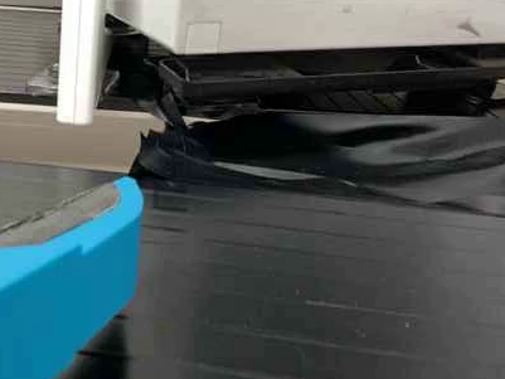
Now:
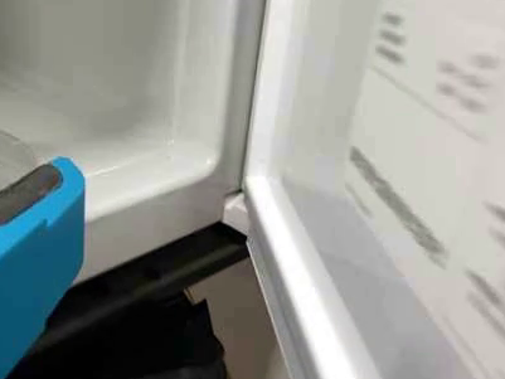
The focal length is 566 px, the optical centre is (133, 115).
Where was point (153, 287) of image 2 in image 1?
[493, 64]
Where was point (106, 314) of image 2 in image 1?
[461, 70]
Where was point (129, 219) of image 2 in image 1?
[490, 5]
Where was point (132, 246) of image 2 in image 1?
[486, 29]
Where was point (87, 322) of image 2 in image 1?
[448, 71]
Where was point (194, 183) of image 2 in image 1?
out of view
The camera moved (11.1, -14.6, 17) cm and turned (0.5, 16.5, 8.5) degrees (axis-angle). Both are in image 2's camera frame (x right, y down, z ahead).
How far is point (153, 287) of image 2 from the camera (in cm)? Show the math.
In image 1: (493, 64)
Lens distortion: small
Without the rotation = (493, 64) rotated by (-0.5, -16.5, -8.5) degrees = (286, 40)
Disparity in y = 40 − 287 = -247 px
Pixels from centre = 40 − 115 = -75 px
Depth = (focal length × move down − pixels from centre × move ahead) / disparity = (566 × (-14.6) − (-75) × 17) / (-247) = (-8263.6 − (-1275)) / (-247) = -6988.6 / (-247) = 28.3 cm
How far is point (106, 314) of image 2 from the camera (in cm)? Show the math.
In image 1: (461, 70)
Lens distortion: small
Without the rotation = (461, 70) rotated by (-0.5, -16.5, -8.5) degrees = (262, 48)
Disparity in y = 48 − 314 = -266 px
Pixels from centre = 48 − 115 = -67 px
Depth = (focal length × move down − pixels from centre × move ahead) / disparity = (566 × (-14.6) − (-67) × 17) / (-266) = (-8263.6 − (-1139)) / (-266) = -7124.6 / (-266) = 26.8 cm
